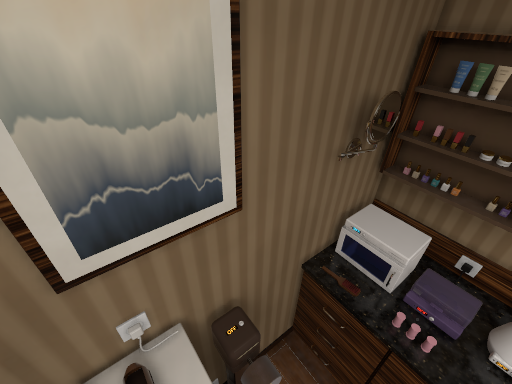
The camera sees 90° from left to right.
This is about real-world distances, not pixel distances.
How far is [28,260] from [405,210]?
1.573m

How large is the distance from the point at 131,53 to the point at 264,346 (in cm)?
171.0

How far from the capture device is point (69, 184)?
47.2 cm

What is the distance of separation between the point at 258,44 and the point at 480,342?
4.513 ft

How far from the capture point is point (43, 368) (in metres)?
0.660

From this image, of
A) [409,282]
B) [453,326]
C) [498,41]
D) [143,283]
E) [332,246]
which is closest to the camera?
[143,283]

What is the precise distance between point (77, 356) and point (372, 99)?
1297 mm

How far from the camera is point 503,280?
1.141 meters

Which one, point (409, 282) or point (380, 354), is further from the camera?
point (409, 282)

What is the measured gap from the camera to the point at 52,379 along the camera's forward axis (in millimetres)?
696

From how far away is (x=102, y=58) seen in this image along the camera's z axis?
1.359 feet

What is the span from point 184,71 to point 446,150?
3.589 ft

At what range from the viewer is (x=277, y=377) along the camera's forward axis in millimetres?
860

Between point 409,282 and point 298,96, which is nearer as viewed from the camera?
point 298,96

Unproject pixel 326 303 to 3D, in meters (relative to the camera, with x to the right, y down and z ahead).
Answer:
(0.359, 0.569, 1.305)

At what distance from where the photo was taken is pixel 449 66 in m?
1.037

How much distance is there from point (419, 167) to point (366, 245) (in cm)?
44.6

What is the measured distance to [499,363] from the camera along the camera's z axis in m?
0.938

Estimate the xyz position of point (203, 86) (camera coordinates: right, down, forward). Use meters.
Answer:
(-0.111, -0.223, 0.540)

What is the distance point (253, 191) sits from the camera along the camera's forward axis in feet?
2.741

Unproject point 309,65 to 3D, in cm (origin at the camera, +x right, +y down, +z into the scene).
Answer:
(15.1, -35.8, 72.4)

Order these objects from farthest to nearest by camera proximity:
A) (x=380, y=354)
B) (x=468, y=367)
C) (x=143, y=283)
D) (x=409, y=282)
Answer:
(x=409, y=282) > (x=380, y=354) > (x=468, y=367) > (x=143, y=283)
